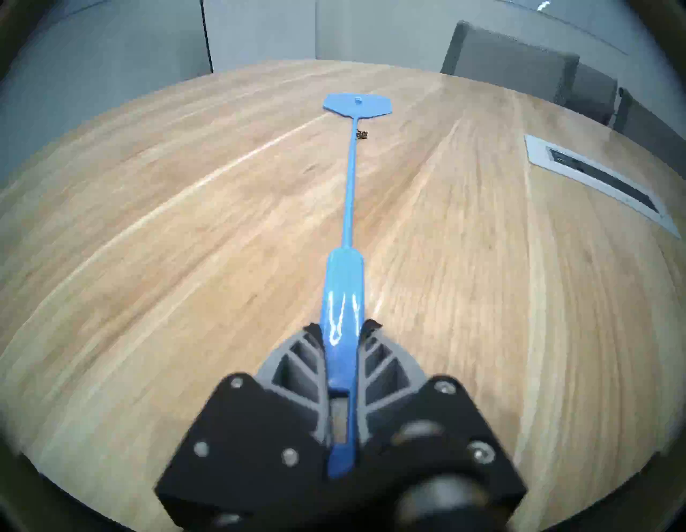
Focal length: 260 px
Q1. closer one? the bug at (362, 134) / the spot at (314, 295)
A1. The spot at (314, 295).

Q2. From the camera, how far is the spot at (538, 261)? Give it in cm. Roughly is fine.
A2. 16 cm.

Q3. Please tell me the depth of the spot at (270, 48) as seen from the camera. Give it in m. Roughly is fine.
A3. 1.88 m.

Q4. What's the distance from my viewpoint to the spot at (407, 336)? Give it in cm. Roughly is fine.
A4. 12 cm.

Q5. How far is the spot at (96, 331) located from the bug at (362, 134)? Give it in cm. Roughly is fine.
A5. 30 cm.

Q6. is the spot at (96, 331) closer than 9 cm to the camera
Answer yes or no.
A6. No.

